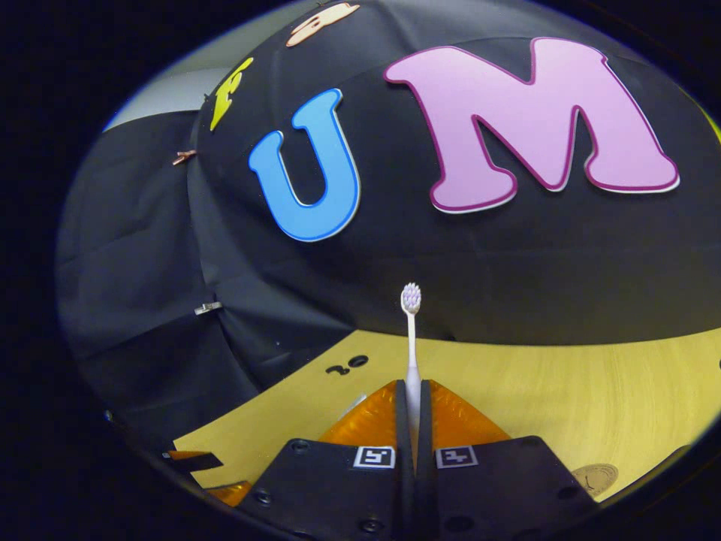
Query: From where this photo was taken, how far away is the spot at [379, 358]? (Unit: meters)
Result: Approximately 0.531 meters
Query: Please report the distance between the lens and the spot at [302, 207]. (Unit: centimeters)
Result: Approximately 48.5 centimeters
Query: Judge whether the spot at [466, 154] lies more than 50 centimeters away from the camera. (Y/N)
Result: N
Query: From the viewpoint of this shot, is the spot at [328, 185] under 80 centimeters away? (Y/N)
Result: Y
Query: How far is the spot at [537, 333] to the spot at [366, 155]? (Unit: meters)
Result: Approximately 0.463 meters
